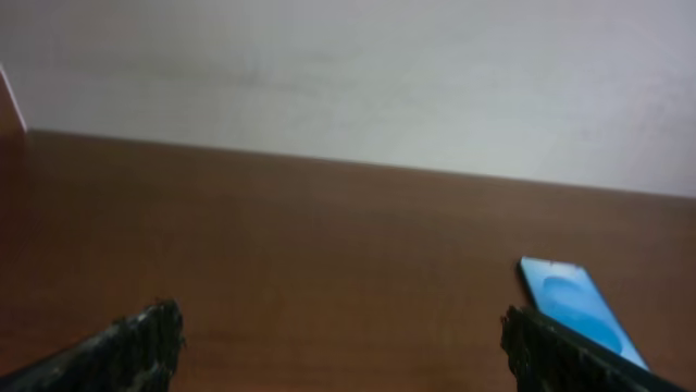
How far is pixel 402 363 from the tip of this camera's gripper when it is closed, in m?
0.223

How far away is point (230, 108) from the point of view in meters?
0.595

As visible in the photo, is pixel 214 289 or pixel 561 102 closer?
pixel 214 289

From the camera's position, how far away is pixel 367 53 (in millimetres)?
549

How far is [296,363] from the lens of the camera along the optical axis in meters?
0.279

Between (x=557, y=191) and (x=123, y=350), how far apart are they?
26.98 inches

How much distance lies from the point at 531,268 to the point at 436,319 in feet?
0.491

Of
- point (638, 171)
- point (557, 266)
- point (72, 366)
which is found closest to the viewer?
point (72, 366)

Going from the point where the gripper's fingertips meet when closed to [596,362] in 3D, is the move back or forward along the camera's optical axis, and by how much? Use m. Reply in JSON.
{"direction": "back", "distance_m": 0.031}

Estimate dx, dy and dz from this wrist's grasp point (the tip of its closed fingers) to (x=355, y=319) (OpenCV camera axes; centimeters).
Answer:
(0.7, 7.9, 22.8)

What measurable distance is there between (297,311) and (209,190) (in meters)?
0.260

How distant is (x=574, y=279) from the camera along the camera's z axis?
39.3cm

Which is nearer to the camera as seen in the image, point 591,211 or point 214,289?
point 214,289

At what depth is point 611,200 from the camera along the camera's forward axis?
604 mm

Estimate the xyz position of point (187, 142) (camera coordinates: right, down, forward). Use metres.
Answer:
(-0.287, -0.097, 0.626)

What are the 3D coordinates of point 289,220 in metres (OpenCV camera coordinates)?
(-0.076, 0.031, 0.456)

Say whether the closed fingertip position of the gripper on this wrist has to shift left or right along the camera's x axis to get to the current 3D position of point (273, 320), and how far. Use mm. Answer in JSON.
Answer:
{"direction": "left", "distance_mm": 66}

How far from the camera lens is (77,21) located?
21.07 inches

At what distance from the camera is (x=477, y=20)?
0.523 meters

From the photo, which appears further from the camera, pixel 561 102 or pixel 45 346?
pixel 561 102

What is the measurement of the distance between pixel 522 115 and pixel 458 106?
111mm

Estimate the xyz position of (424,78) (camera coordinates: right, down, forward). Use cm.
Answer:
(12.1, -18.8, 56.5)

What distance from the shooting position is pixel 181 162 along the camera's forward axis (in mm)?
564

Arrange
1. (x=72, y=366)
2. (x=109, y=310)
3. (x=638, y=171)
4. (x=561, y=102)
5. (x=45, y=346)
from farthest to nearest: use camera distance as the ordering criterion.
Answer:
(x=638, y=171), (x=561, y=102), (x=109, y=310), (x=45, y=346), (x=72, y=366)

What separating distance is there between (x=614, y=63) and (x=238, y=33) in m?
0.586

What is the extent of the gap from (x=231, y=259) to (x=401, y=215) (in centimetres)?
23.5

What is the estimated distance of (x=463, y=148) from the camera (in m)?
0.619
